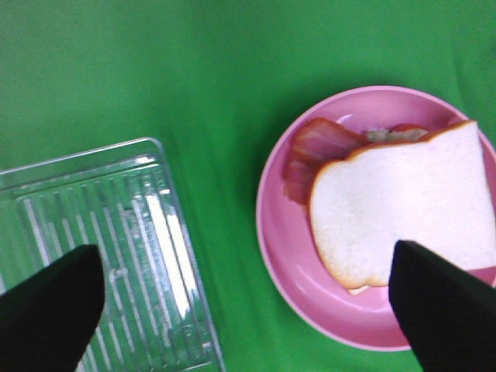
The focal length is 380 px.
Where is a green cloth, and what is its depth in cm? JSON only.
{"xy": [211, 77], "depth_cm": 31.0}
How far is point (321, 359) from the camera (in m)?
0.330
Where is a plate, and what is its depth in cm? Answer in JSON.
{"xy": [360, 321], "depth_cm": 31.8}
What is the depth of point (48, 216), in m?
0.303
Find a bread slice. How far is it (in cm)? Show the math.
Location: (421, 191)
Opposite edges: (310, 226), (488, 191)
Size in the image = √((488 - 310)² + (226 - 191)²) = 181 px
Actual size ≈ 13.0 cm
Distance from the camera = focal length × actual size / size in the image = 380 × 13.0 / 181 = 27.3 cm
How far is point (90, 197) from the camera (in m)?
0.306
